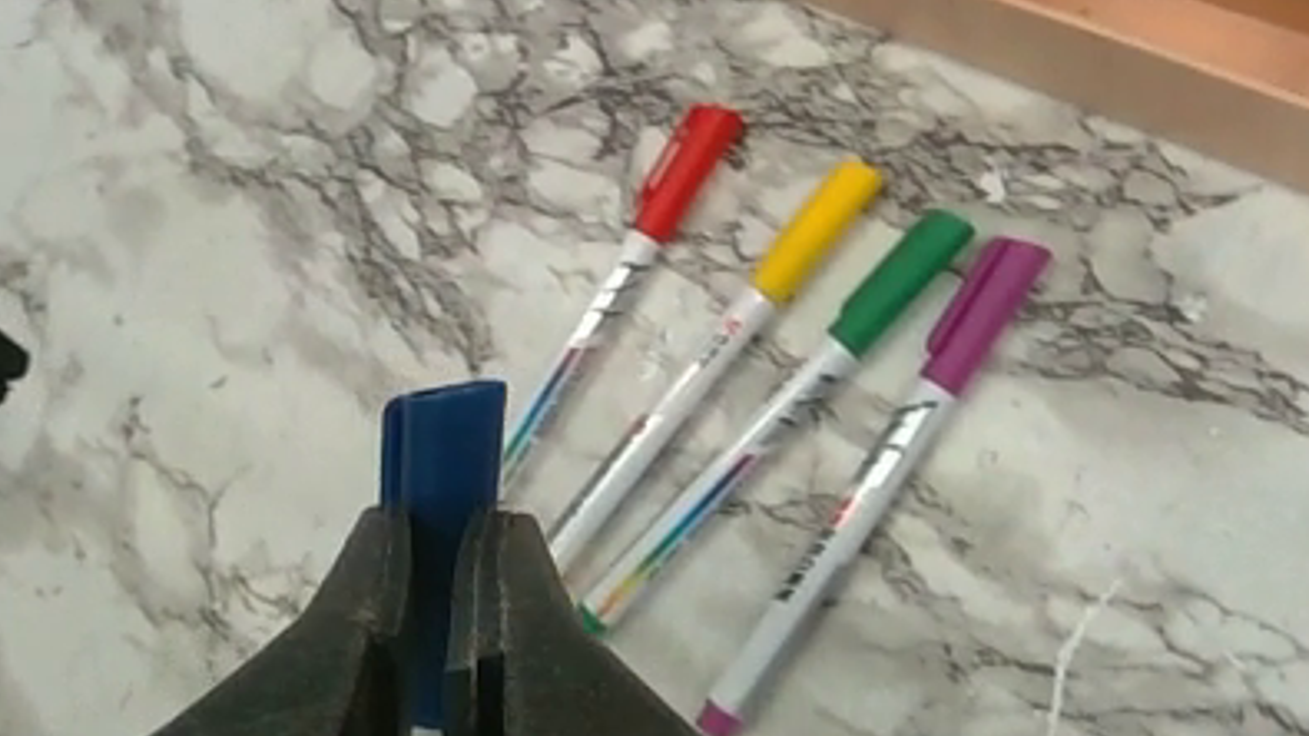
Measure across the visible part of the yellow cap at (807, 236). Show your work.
True size ≈ 4.2 cm
Edges: (762, 293), (867, 164)
Size in the image = sqrt((867 - 762)^2 + (293 - 164)^2) = 166 px
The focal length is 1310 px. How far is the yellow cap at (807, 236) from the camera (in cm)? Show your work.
Depth = focal length * true size / size in the image = 1310 * 4.2 / 166 = 33.1 cm
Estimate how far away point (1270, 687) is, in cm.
26.9
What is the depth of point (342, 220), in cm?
41.8
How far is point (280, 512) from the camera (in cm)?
39.8
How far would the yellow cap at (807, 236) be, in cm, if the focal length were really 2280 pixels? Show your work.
Depth = focal length * true size / size in the image = 2280 * 4.2 / 166 = 57.7 cm
